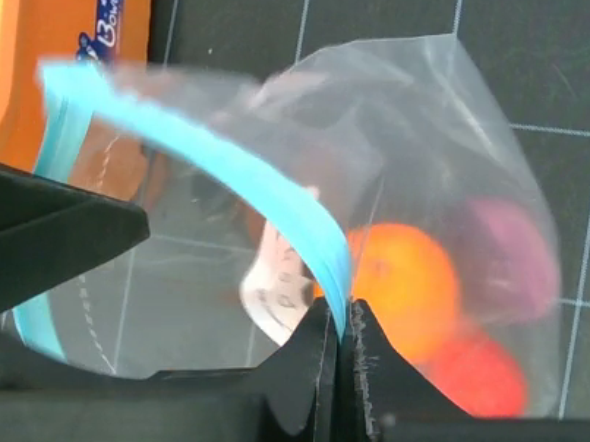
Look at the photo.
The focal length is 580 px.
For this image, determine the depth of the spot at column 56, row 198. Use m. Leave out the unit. 0.180
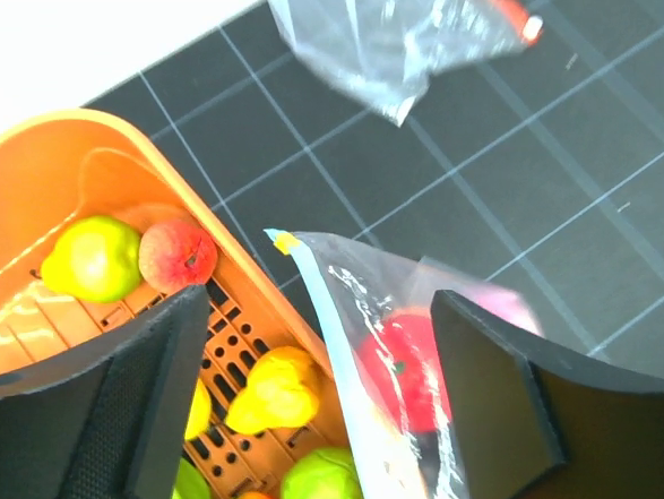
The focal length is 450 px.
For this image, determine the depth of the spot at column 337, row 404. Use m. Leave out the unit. 0.388
